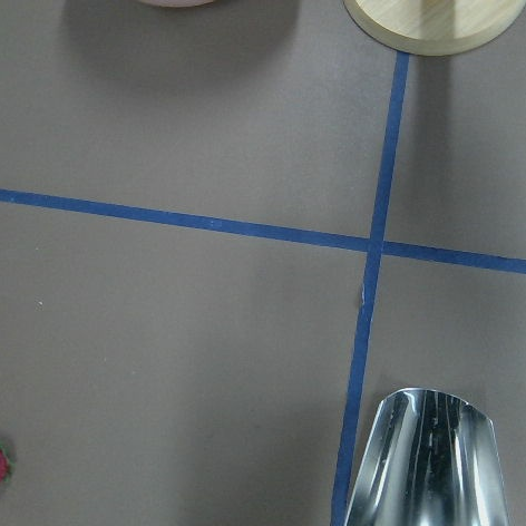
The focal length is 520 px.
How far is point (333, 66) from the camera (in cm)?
41.1
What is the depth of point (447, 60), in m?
0.402
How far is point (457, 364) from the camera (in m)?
0.355
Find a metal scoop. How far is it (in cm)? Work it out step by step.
Location: (429, 479)
Edge pixels: (362, 461), (498, 461)
Size in the image = 498 - 362 = 136 px
Physical size: about 8.6 cm
Distance = focal length * physical size / size in the image = 520 * 8.6 / 136 = 32.9 cm
